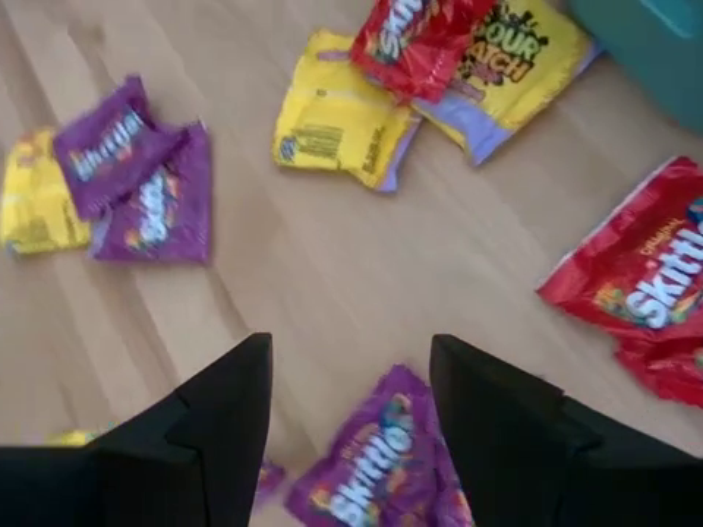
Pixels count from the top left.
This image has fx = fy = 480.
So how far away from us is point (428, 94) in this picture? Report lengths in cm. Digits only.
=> 21.9
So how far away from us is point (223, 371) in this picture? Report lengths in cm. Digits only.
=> 8.0
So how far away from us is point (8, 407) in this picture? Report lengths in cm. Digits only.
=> 26.9
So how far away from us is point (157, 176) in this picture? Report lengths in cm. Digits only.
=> 26.5
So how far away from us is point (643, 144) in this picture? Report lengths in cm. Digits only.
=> 22.3
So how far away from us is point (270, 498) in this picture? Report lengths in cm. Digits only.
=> 22.6
